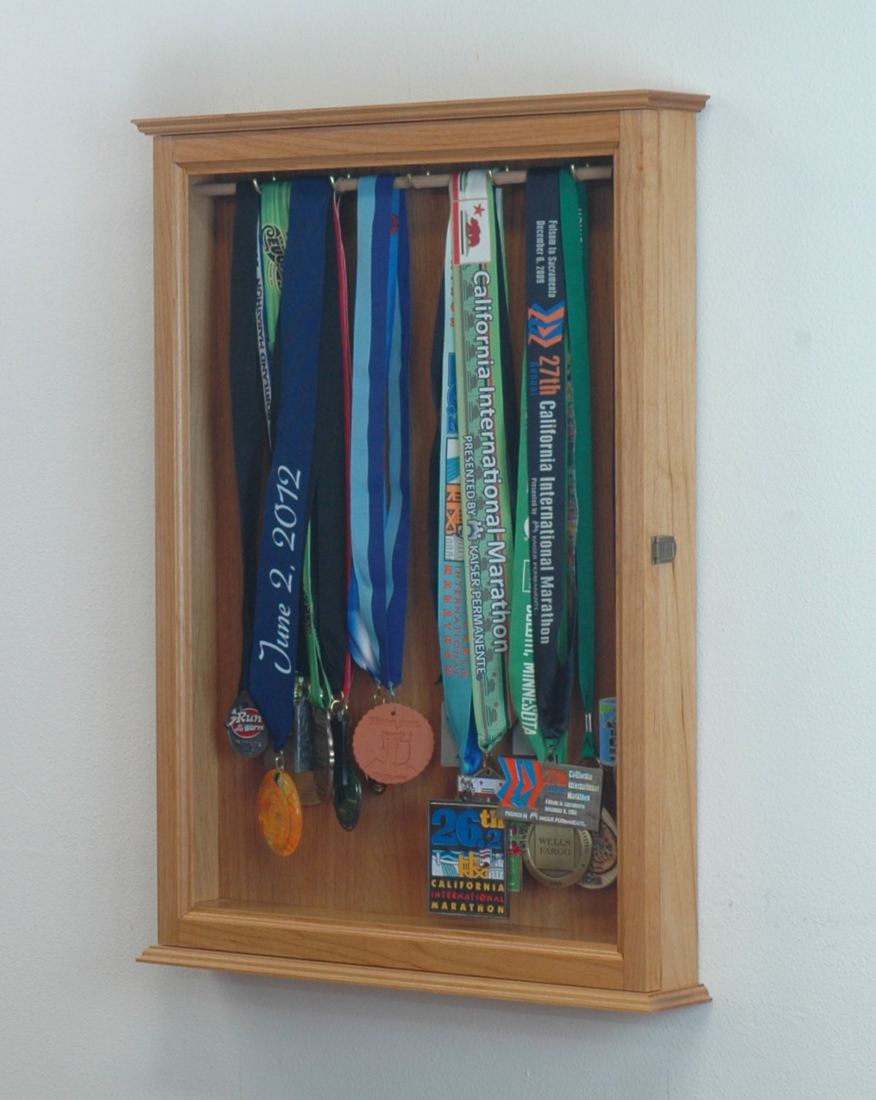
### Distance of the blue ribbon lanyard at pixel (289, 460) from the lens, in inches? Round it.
50

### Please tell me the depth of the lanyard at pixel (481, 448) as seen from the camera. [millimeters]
1241

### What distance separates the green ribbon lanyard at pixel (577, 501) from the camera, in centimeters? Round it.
123

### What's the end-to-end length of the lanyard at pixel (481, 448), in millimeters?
404

